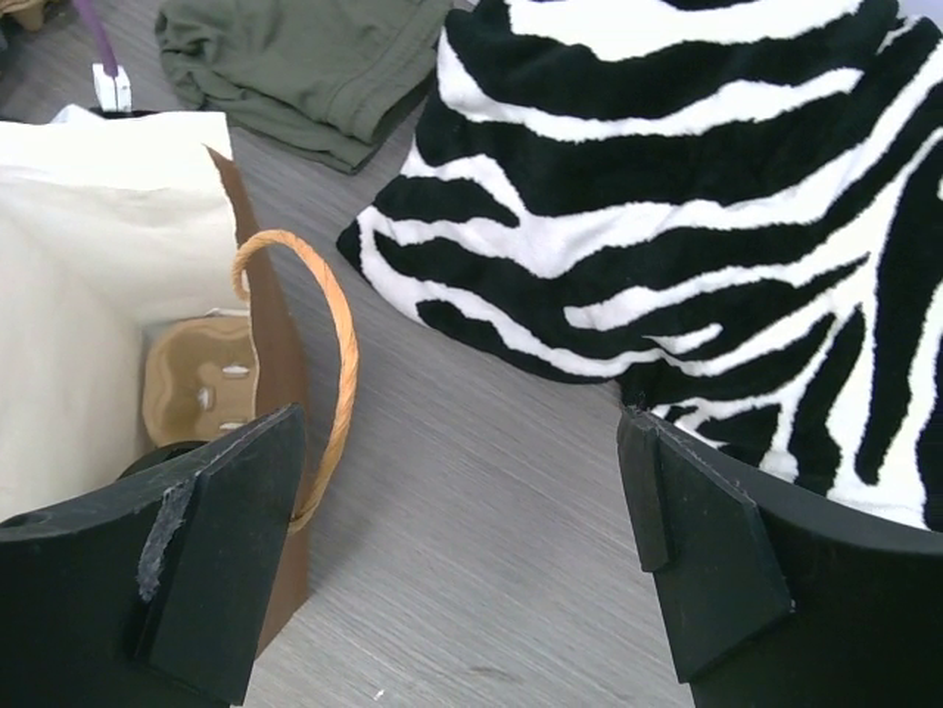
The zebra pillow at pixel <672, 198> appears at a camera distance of 0.380 m.
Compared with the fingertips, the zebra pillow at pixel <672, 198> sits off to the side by 0.133 m right.
